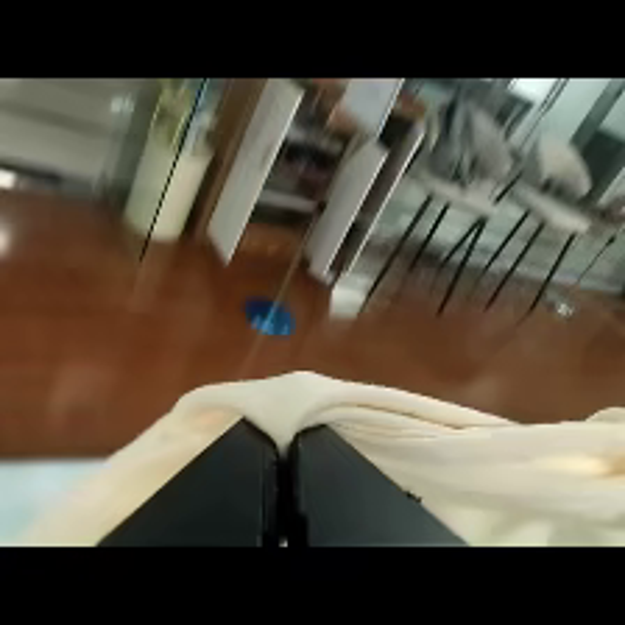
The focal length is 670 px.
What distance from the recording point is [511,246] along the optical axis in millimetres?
3631

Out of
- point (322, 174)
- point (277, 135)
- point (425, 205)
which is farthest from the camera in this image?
point (425, 205)

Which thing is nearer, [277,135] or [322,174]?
[277,135]

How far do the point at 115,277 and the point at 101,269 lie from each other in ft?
0.167

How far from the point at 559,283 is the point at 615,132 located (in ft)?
2.963

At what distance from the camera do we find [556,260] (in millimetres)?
3847

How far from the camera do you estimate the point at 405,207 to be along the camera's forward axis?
3.164 metres

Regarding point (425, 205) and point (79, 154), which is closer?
point (79, 154)

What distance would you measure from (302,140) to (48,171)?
930 millimetres

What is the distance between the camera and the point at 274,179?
8.508ft

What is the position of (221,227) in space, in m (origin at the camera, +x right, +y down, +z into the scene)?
(-0.256, -0.353, 2.471)

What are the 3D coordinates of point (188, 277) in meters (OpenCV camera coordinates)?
(-0.338, -0.149, 2.203)

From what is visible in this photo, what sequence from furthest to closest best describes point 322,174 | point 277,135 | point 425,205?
point 425,205, point 322,174, point 277,135

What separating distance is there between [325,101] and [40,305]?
4.410 feet

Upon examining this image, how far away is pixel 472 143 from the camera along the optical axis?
3190mm

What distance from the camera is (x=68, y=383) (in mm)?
1513

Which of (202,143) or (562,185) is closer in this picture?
(202,143)

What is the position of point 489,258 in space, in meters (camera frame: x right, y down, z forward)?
(1.075, -0.353, 3.632)

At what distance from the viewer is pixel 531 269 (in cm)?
381.1

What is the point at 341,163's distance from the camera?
2626 mm

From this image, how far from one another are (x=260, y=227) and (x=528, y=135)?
5.150 ft

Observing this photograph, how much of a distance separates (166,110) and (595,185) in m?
2.619

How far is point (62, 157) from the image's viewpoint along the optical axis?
7.713ft
